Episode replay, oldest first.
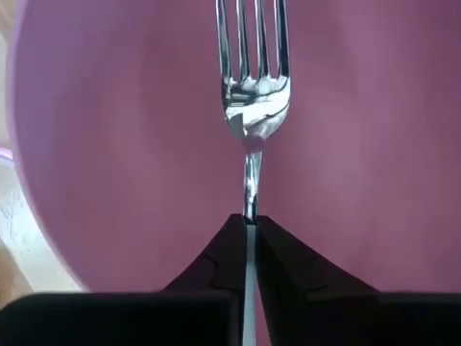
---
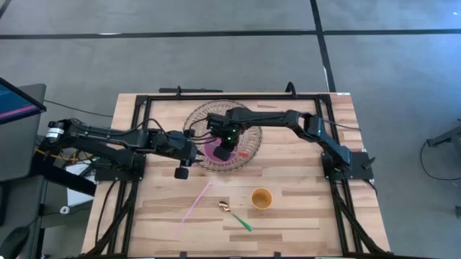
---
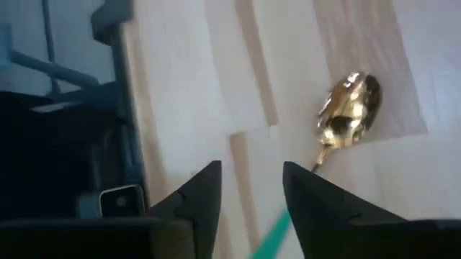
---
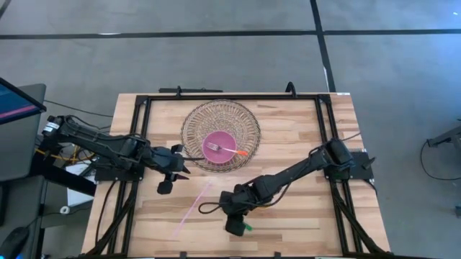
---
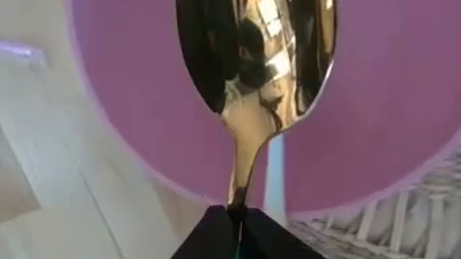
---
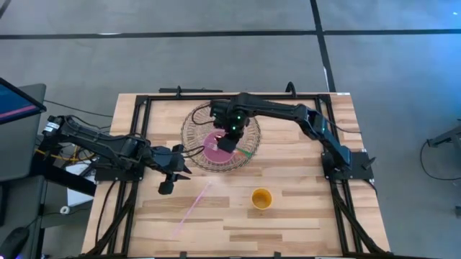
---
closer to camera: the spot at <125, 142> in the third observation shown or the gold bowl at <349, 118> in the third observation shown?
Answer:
gold bowl at <349, 118> in the third observation shown
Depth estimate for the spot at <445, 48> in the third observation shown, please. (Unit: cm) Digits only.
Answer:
13.5
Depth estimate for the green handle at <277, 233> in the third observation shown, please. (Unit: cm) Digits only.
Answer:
17.4
